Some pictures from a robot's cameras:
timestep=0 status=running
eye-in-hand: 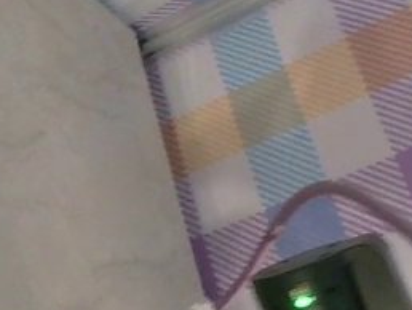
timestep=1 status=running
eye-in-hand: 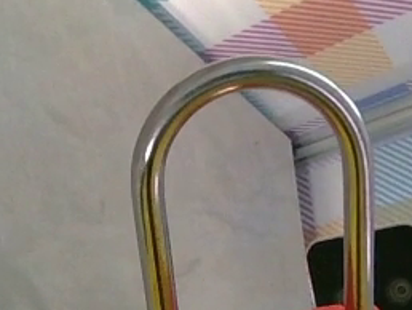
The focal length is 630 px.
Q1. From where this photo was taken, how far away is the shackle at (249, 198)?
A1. roughly 69.5 cm

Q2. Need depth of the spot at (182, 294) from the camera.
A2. roughly 52.4 cm

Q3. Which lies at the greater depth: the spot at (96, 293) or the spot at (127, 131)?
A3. the spot at (127, 131)

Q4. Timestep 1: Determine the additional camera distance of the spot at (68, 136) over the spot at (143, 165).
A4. roughly 38.5 cm

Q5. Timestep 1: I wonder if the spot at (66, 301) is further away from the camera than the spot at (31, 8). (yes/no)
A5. no

